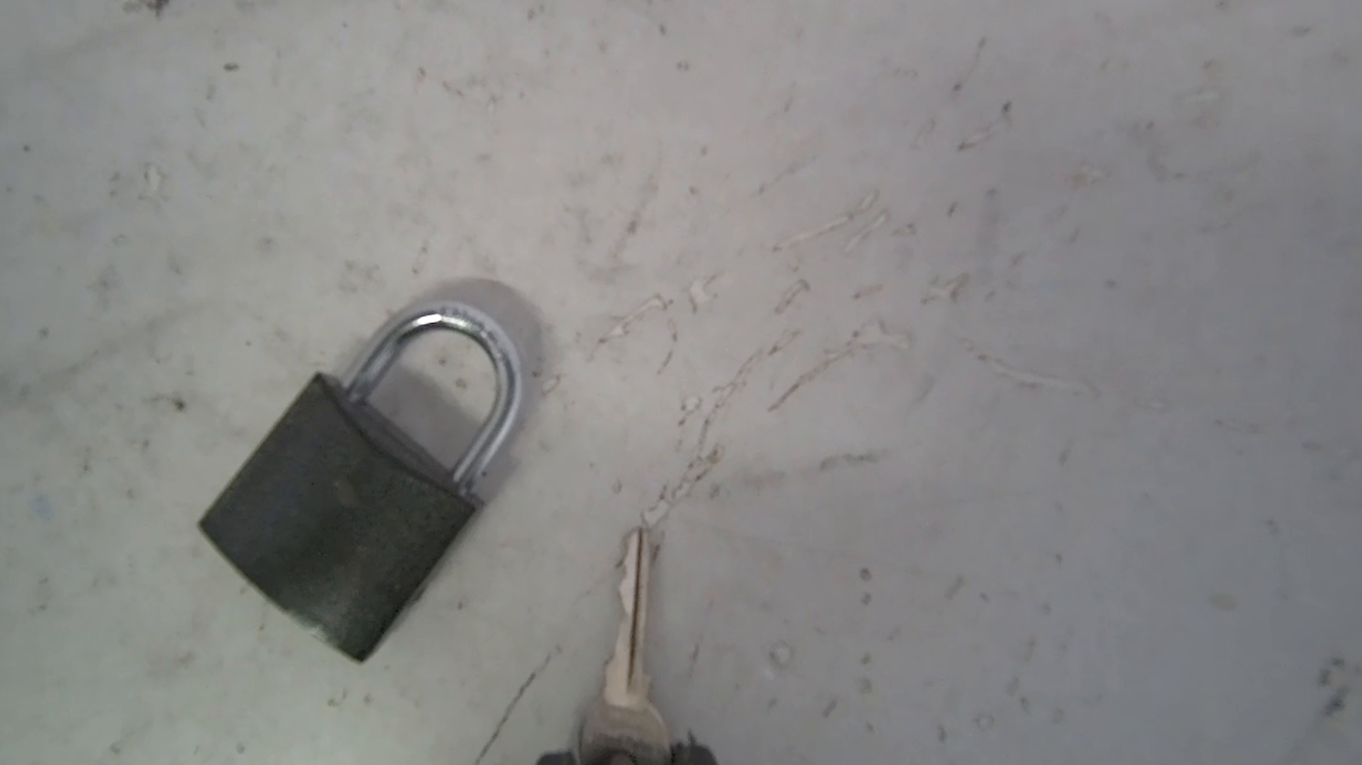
**Question:** Turning the camera which way, left or right, would fail to move the black padlock toward the centre of the frame?
**Answer:** right

**Question:** To slide the black padlock away from the key at pixel (626, 742), which way should I push it, left or right, from the camera's view?
**Answer:** left

**Question:** Sliding a ruler held flat across the picture from its top edge downward, which of the key at pixel (626, 742) or the black padlock does the ruler reach first?
**Answer:** the black padlock

